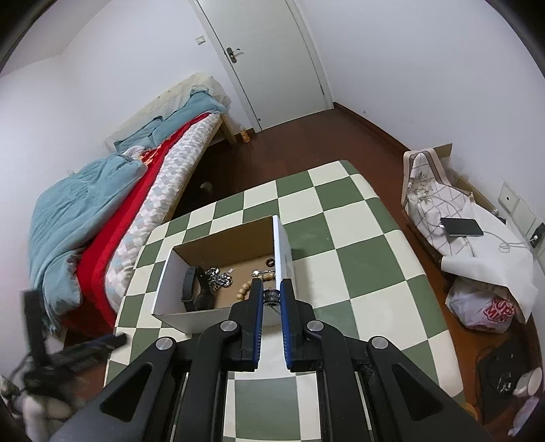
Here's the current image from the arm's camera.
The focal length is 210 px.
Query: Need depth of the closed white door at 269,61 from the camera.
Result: 1612 mm
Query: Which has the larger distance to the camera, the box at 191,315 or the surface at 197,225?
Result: The surface at 197,225
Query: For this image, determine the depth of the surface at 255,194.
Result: 456 mm
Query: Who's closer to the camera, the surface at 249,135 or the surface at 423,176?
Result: The surface at 423,176
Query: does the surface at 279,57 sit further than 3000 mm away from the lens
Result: No
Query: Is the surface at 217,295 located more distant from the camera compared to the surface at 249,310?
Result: Yes
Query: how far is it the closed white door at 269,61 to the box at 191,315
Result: 2289 mm
